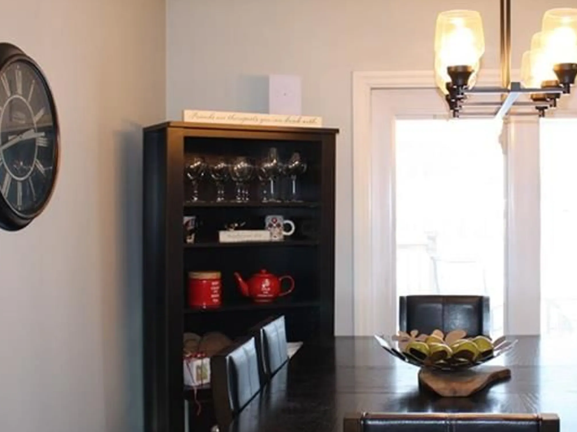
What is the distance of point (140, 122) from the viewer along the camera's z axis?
3903mm

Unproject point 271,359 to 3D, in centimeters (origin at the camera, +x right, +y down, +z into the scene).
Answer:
(-6, 47, 292)

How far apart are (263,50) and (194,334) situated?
1.36m

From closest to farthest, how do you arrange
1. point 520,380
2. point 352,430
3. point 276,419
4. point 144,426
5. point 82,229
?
point 352,430
point 276,419
point 520,380
point 82,229
point 144,426

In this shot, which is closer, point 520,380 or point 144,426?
point 520,380

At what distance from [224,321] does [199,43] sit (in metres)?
1.31

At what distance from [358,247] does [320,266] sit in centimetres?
38

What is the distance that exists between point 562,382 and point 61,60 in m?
1.95

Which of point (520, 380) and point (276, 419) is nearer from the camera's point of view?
point (276, 419)

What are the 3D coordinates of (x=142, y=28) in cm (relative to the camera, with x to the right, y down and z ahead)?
(-63, -81, 394)

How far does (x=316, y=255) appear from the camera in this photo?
13.1ft

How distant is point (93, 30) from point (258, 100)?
102cm

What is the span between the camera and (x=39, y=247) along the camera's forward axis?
2.91 m

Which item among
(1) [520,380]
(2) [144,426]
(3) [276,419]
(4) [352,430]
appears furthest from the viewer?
(2) [144,426]

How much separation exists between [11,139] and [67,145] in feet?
1.49

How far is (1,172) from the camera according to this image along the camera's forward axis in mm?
2598

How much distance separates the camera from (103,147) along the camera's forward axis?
3.45m

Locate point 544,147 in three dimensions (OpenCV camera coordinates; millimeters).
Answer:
(1195, -322, 4078)

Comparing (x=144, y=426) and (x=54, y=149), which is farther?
(x=144, y=426)

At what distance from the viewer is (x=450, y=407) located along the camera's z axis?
91.2 inches

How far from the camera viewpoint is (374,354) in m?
3.20

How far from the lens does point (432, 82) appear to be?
4.10m

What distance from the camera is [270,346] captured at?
2.92 metres
